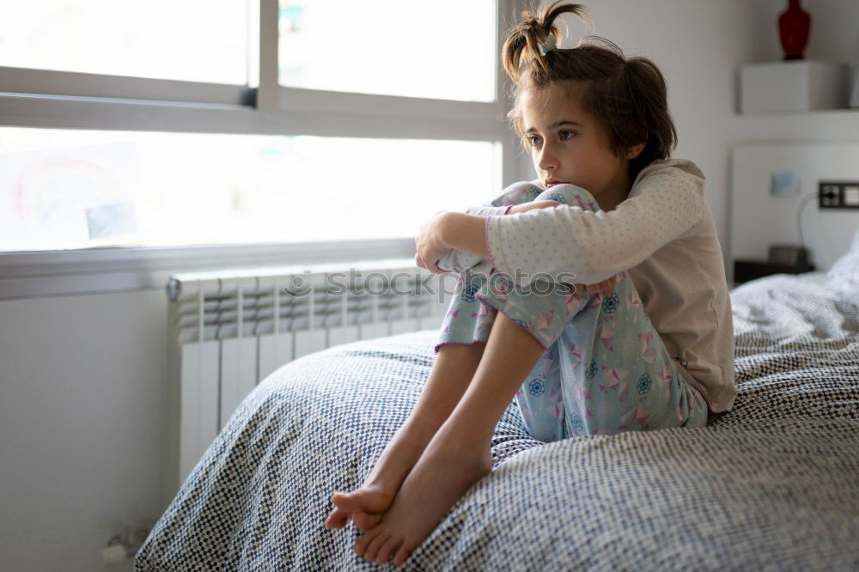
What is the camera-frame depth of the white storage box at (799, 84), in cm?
268.4
